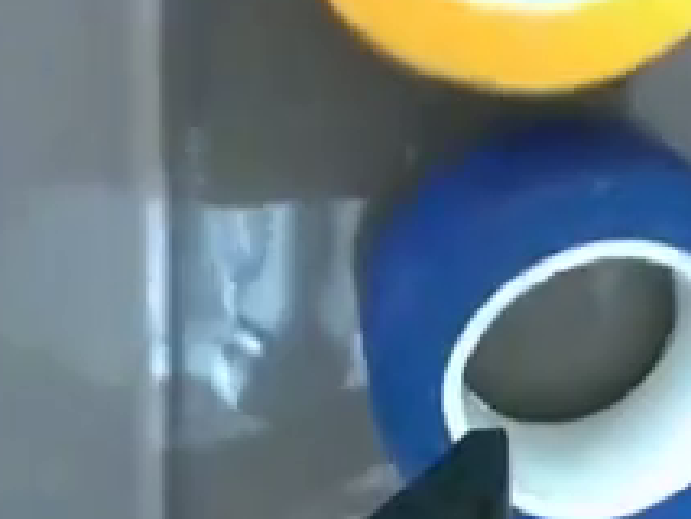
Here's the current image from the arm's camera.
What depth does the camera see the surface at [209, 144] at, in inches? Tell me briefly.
Roughly 6.4 inches from the viewpoint.
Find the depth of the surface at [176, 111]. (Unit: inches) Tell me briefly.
6.3 inches or so.
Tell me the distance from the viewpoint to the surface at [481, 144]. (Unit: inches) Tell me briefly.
I'd say 6.4 inches.
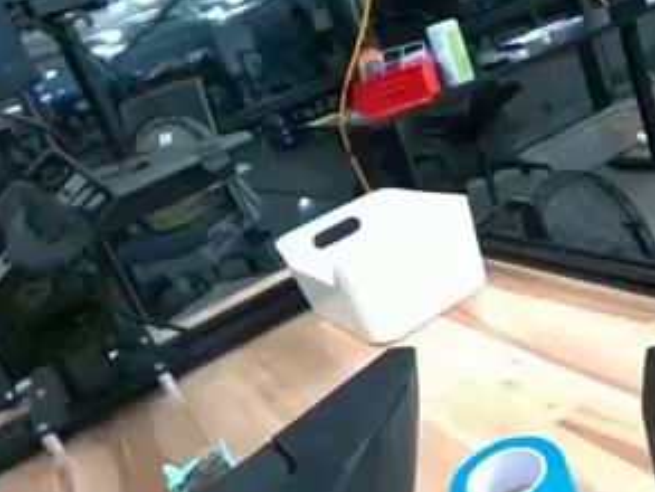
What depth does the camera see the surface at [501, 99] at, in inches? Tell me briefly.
Roughly 143.6 inches from the viewpoint.
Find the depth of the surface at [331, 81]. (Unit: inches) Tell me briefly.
149.9 inches or so.
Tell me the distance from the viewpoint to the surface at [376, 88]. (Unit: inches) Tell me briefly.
I'd say 97.3 inches.
